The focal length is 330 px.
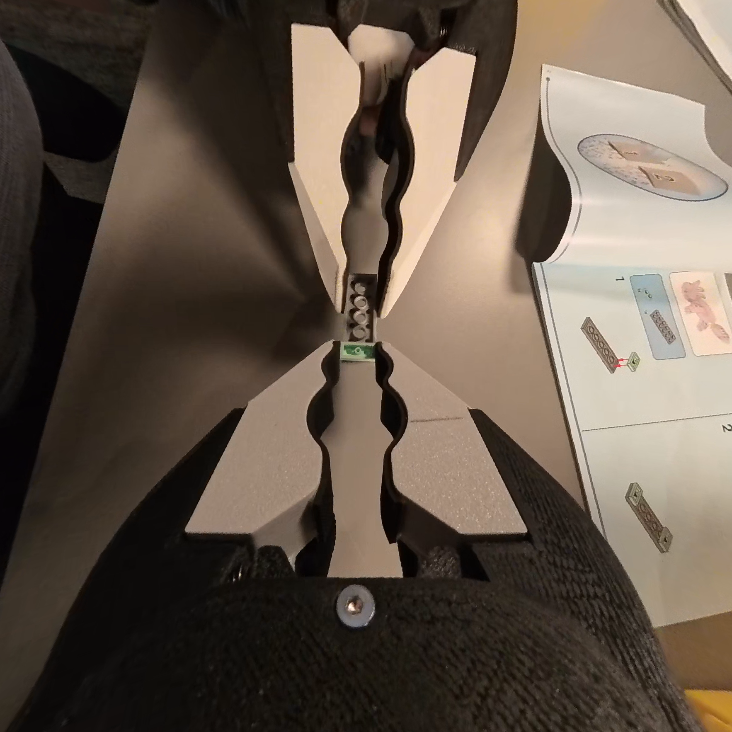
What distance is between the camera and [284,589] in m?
0.051

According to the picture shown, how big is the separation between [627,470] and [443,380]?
4.34 inches

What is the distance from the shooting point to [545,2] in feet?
0.876

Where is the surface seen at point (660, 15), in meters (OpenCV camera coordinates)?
(0.232, -0.276, 0.278)

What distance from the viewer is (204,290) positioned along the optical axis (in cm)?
17.9

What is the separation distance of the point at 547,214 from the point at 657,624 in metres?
0.232

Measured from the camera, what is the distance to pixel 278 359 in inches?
6.89

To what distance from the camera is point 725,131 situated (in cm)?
25.5

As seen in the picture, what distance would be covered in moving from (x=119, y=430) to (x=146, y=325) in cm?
5.4

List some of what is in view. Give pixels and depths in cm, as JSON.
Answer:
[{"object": "grey plate", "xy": [359, 309], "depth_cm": 16.4}, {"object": "green plate", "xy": [357, 351], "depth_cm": 15.0}]

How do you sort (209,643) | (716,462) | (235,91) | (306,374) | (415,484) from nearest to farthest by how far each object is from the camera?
(209,643) → (415,484) → (306,374) → (716,462) → (235,91)

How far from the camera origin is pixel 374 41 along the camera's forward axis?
134 millimetres

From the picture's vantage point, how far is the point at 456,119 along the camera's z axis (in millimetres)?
134

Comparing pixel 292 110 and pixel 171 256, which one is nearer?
pixel 292 110

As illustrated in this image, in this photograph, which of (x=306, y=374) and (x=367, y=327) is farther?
(x=367, y=327)

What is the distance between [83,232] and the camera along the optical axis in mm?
290

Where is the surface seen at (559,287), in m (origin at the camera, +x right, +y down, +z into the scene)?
(0.115, -0.046, 0.204)

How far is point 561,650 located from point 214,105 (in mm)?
284
